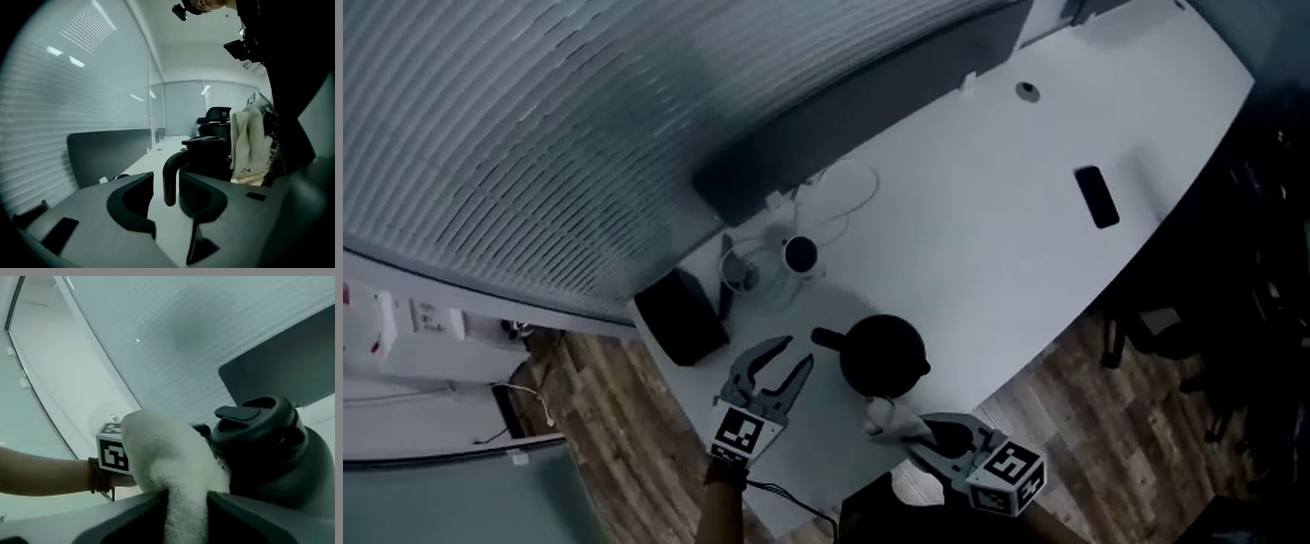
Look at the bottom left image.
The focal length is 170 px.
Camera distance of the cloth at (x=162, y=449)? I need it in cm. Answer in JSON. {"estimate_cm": 11.0}
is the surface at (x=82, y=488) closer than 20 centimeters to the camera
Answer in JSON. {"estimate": false}
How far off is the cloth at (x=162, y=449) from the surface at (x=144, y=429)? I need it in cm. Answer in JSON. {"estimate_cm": 1.9}
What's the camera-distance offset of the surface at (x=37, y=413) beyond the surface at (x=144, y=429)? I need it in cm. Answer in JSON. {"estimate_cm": 112.5}
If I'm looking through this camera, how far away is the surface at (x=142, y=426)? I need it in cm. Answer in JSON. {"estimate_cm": 12.0}
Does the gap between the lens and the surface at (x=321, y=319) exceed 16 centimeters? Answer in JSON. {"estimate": true}
